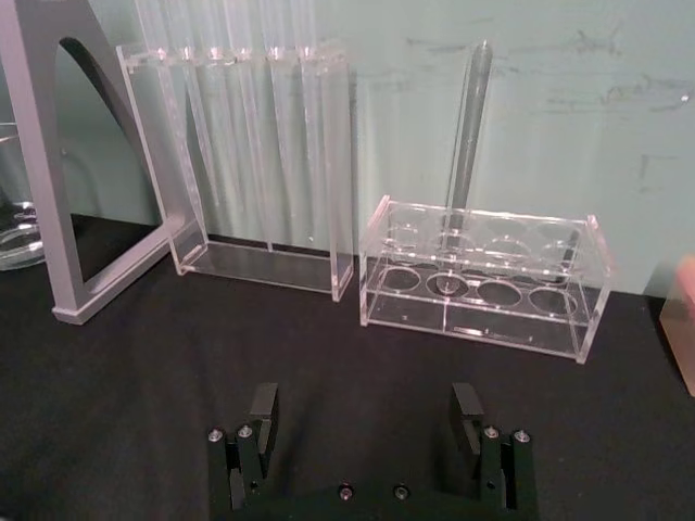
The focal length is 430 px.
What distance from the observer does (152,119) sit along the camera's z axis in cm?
32.5

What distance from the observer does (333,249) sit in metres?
0.337

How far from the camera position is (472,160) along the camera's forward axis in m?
0.327

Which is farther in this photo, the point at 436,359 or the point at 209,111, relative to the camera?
the point at 209,111

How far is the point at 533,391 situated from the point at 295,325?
168mm

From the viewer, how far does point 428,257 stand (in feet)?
1.159

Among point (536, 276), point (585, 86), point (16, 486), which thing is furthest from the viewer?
point (536, 276)

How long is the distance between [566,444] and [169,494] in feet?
0.699

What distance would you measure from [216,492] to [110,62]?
0.334 m

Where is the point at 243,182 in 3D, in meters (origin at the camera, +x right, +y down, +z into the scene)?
(-0.096, -0.074, 0.405)

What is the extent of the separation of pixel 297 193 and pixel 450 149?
0.462 ft

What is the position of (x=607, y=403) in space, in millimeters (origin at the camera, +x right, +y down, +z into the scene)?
(159, 86, 256)

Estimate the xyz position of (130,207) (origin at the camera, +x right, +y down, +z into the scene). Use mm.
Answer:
(-237, -59, 472)

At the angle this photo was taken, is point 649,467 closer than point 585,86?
Yes

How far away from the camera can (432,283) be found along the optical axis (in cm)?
34.7

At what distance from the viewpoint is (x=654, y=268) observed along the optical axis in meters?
0.328

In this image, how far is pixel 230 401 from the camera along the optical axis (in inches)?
10.43

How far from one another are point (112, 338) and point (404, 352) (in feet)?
0.707

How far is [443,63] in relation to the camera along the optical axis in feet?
0.981

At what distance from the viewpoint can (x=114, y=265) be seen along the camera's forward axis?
0.376 metres

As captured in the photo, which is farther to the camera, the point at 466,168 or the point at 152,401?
the point at 466,168

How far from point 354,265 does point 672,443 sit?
0.251 m

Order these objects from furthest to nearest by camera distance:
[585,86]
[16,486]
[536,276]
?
[536,276]
[585,86]
[16,486]
